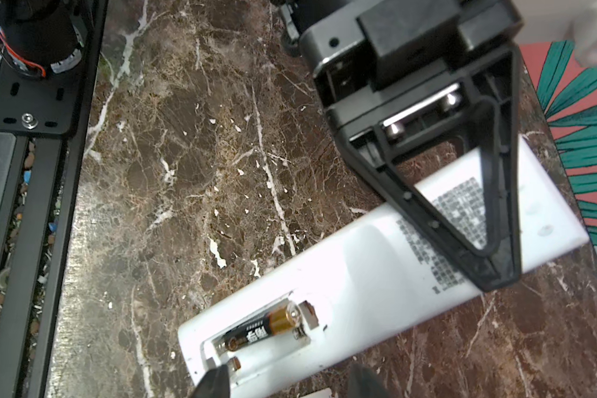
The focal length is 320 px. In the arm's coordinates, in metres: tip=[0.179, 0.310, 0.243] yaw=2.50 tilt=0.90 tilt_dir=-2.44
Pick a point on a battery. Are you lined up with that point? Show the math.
Battery: at (278, 320)
Going straight down, the gripper lands at: (246, 372)
Offset right in the image ≈ 0.009 m
Offset up in the image ≈ 0.021 m
Image right, in the arm's axes = (cos(yaw), sin(yaw)) = (cos(2.50), sin(2.50)) = (-0.801, 0.598)
Image up, in the arm's axes = (-sin(yaw), cos(yaw)) = (-0.598, -0.801)
Move = offset right * image right + offset up * image up = 0.009 * (-0.801, 0.598) + 0.021 * (-0.598, -0.801) = (-0.020, -0.011) m
Goal = tip + move = (0.179, 0.310) + (-0.020, -0.011) = (0.159, 0.299) m
Length of the move = sqrt((-0.020)^2 + (-0.011)^2) = 0.023 m
Lined up (within 0.02 m)? 0.023 >= 0.02, so no
